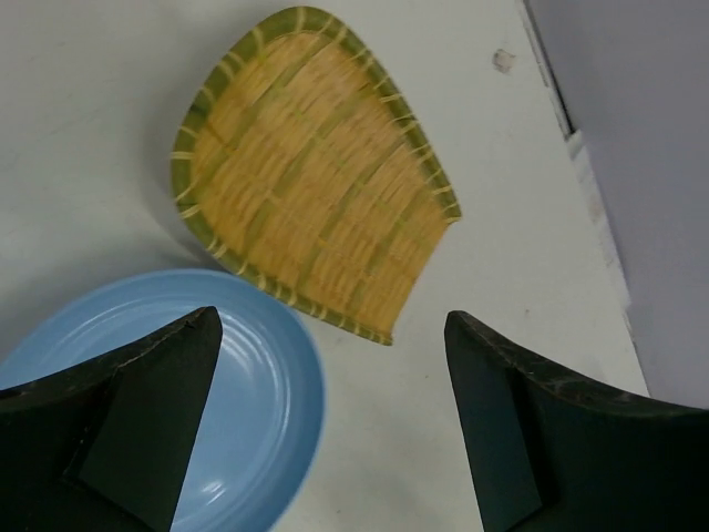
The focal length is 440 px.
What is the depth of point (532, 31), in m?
0.450
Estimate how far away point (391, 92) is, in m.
0.295
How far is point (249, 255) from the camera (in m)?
0.256
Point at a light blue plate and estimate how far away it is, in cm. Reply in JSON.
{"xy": [234, 411], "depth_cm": 28.8}
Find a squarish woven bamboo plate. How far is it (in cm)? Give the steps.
Pixel: (316, 166)
Endpoints: (257, 286), (378, 63)
Apparent span = √((378 - 257)² + (286 - 63)²) = 254 px
Actual span ≈ 16.6 cm
Depth = focal length · actual span / apparent span = 440 · 16.6 / 254 = 28.8 cm
